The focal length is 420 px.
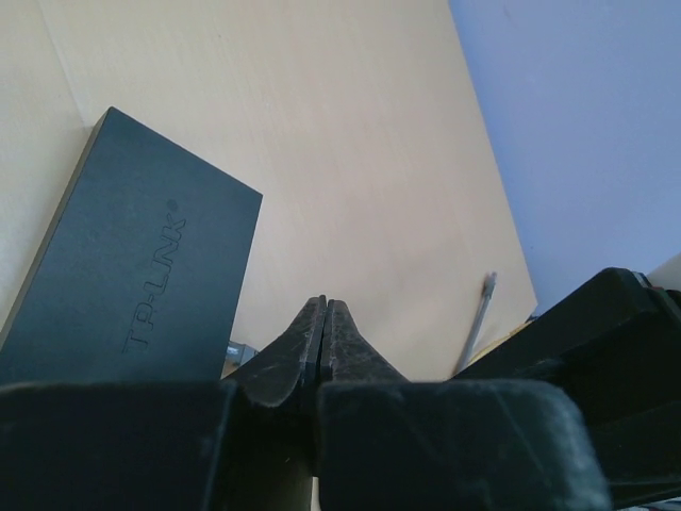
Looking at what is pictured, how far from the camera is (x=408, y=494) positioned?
28mm

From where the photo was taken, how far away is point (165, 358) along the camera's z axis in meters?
0.21

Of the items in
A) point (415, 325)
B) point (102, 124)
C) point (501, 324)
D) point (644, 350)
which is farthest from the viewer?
point (501, 324)

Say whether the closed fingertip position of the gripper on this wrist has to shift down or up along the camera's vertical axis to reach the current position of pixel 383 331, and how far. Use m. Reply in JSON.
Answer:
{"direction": "down", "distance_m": 0.048}

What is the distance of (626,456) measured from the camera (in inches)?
5.44

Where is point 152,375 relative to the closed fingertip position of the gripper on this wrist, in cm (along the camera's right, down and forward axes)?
(-8.8, 4.0, 5.3)

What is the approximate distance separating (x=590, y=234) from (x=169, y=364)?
25.46 inches

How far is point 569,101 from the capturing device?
611 mm

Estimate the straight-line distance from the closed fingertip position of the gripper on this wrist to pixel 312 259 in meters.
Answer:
0.18

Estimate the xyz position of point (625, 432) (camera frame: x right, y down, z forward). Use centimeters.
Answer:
(9.6, 5.8, 14.0)

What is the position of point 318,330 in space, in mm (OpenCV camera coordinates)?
(-7, 18, 110)

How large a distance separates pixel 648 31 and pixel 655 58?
35 millimetres

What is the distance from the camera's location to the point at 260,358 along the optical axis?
0.298 feet

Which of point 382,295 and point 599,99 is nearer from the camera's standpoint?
point 382,295

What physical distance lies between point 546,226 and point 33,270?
683 millimetres

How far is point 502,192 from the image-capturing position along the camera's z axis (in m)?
0.68

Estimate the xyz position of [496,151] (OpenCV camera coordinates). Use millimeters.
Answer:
(254, -182, 689)

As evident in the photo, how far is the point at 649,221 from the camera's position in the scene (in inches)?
23.35

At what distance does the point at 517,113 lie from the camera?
65.6 centimetres

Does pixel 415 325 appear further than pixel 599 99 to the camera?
No

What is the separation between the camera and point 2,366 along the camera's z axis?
0.528 ft

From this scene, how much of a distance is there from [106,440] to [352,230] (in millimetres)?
348

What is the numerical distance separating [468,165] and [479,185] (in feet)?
0.12

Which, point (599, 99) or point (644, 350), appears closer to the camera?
point (644, 350)

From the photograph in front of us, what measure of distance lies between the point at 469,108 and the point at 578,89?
0.502 feet

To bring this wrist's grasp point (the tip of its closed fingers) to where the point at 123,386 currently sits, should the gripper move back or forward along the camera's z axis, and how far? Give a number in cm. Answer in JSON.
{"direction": "back", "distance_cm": 11.6}

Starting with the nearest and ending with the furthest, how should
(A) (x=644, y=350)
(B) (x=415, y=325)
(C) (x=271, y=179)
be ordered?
(A) (x=644, y=350), (C) (x=271, y=179), (B) (x=415, y=325)
